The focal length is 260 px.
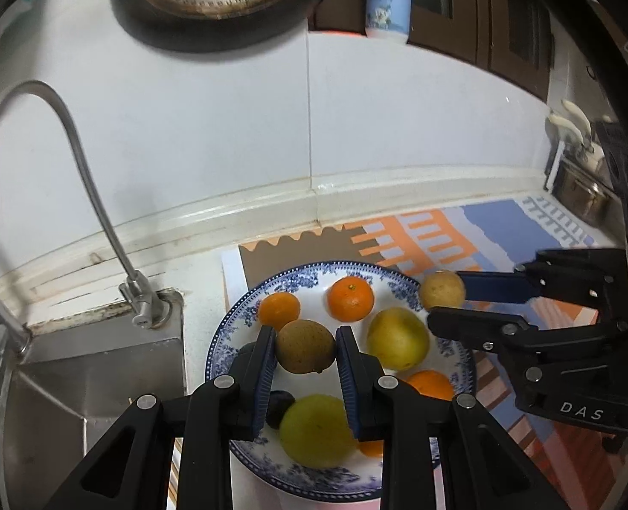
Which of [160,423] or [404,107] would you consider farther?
[404,107]

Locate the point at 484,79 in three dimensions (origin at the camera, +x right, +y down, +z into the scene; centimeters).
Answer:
(28.4, -29.3, 29.0)

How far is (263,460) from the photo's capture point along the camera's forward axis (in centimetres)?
12.6

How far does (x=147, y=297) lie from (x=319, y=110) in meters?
0.27

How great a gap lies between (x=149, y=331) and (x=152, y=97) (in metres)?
0.24

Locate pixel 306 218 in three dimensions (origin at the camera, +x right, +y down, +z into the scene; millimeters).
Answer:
(-10, -48, 338)

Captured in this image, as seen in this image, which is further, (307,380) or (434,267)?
(434,267)

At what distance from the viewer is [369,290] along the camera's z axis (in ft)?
0.72

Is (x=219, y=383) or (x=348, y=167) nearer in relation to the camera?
(x=219, y=383)

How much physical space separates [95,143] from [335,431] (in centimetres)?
33.5

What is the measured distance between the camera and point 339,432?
0.12m

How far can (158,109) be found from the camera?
20.2cm

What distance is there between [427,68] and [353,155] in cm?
17.1

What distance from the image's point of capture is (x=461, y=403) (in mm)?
62

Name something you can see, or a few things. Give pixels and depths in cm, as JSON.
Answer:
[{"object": "plate", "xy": [240, 314], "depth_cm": 21.9}]

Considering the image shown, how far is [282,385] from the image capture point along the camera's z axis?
0.18 meters

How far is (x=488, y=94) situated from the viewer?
1.019ft

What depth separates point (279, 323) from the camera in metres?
0.20
